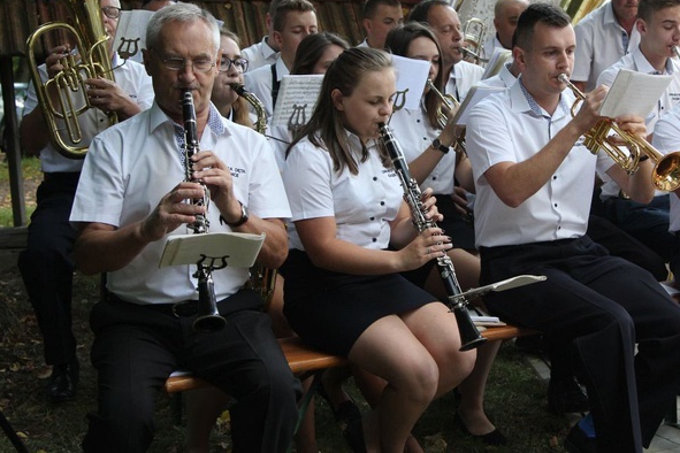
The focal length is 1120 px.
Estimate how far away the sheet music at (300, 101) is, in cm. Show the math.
Endpoints: (301, 74), (287, 129)
Actual span ≈ 22.6 cm
Span in the image = sqrt((301 - 287)^2 + (129 - 74)^2) = 57 px
Distance from the camera = focal length * actual span / span in the image = 1120 * 22.6 / 57 = 444.1 cm
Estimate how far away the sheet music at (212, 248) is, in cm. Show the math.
Endpoints: (163, 250), (260, 250)
Actual span ≈ 28.1 cm
Span in the image = 260 - 163 = 97 px
Distance from the camera = focal length * actual span / span in the image = 1120 * 28.1 / 97 = 324.5 cm
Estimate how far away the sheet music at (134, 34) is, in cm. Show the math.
Endpoints: (138, 9), (125, 59)
Actual span ≈ 23.0 cm
Span in the image = sqrt((138 - 125)^2 + (59 - 9)^2) = 52 px
Distance from the camera = focal length * actual span / span in the image = 1120 * 23.0 / 52 = 495.4 cm
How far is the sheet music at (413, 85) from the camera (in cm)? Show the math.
Endpoints: (410, 58), (410, 110)
Actual span ≈ 21.6 cm
Span in the image = 110 - 58 = 52 px
Distance from the camera = focal length * actual span / span in the image = 1120 * 21.6 / 52 = 465.2 cm
